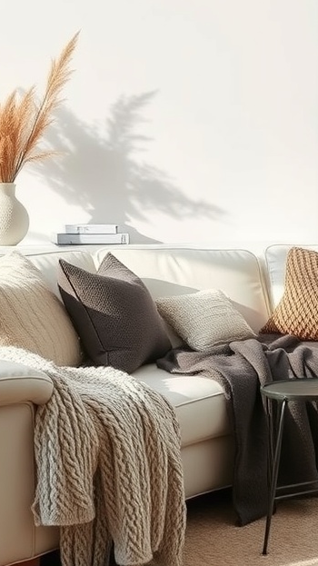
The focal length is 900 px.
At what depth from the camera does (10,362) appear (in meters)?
2.19

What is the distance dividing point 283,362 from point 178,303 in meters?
0.47

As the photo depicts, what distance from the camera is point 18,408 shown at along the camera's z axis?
7.14 feet

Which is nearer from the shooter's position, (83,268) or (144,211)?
(83,268)

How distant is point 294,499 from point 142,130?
1.91 meters

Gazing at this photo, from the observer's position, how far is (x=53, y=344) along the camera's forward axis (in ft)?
9.25

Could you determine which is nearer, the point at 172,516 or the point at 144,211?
the point at 172,516

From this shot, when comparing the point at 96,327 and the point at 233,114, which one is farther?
the point at 233,114

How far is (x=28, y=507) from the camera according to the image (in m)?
2.21

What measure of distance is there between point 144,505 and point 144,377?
63 centimetres

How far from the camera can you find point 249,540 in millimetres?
2600

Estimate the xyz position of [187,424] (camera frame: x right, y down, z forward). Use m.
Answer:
(0.08, 0.41, 2.60)

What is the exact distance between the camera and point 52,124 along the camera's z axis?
396 centimetres

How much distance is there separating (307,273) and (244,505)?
1.09m

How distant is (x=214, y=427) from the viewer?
271 centimetres

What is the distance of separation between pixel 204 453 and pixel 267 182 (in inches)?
77.7

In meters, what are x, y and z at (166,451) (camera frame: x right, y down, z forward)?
(0.02, 0.44, 2.39)

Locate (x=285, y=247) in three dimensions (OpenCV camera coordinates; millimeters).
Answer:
(537, -150, 3798)

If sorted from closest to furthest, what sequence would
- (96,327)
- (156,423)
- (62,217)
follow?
1. (156,423)
2. (96,327)
3. (62,217)

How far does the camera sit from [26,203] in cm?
392

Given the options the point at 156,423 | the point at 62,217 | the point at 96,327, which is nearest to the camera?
the point at 156,423

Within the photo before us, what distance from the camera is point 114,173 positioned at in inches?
161

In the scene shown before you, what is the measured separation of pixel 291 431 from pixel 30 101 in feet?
5.88
